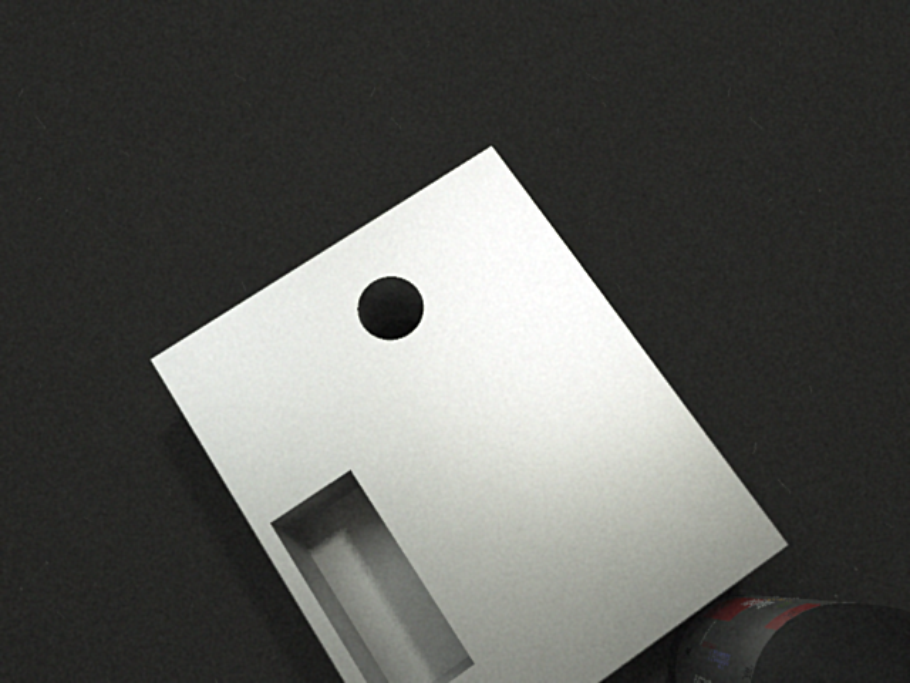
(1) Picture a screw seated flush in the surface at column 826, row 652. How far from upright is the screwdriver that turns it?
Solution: approximately 65°
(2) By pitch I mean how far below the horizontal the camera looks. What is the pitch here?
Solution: approximately 76°
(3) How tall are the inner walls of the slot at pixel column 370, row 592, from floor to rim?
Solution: approximately 5.0 centimeters
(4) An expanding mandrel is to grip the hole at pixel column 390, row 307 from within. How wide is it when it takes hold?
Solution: approximately 2.6 centimeters
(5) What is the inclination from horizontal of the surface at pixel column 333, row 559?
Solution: approximately 0°
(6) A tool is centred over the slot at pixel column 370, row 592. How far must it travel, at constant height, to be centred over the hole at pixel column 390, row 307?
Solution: approximately 10.4 centimeters
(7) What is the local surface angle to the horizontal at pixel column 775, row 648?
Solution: approximately 90°
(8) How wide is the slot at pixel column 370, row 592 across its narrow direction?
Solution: approximately 3.4 centimeters
